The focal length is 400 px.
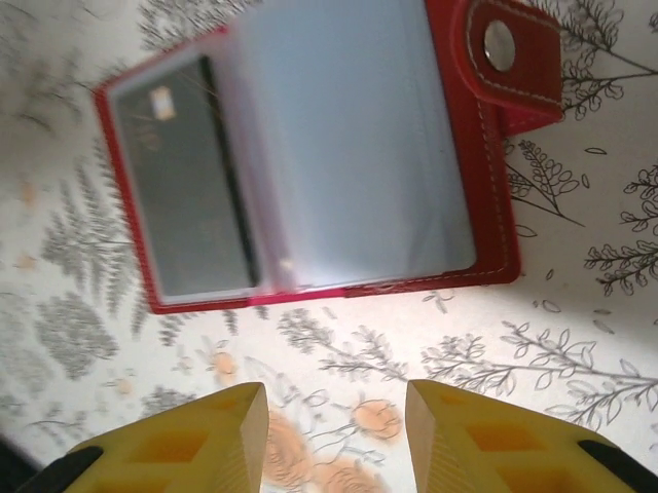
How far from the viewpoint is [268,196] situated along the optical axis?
143 millimetres

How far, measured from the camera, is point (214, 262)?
0.516 feet

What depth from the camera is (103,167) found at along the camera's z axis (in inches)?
7.53

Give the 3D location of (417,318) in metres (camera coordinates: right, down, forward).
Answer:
(0.029, 0.025, 0.136)

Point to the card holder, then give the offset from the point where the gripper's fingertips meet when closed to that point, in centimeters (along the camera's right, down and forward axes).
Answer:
[483,175], offset (4.2, -5.6, 2.1)

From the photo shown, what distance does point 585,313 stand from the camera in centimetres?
11.3

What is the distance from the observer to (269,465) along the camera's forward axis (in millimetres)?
181

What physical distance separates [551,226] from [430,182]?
0.120 ft

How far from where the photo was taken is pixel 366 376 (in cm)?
14.9

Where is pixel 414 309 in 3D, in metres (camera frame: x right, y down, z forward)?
(0.028, 0.021, 0.136)

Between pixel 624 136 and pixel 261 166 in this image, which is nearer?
pixel 624 136

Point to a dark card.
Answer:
[186,175]

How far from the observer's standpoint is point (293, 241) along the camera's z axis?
144mm

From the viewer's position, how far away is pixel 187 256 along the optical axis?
16.2cm

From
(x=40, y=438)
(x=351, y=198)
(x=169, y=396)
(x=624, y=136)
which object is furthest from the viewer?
(x=40, y=438)

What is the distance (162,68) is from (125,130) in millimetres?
32

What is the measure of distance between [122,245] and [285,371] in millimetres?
102

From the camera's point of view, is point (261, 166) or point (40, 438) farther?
point (40, 438)

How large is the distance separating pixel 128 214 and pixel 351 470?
0.149m
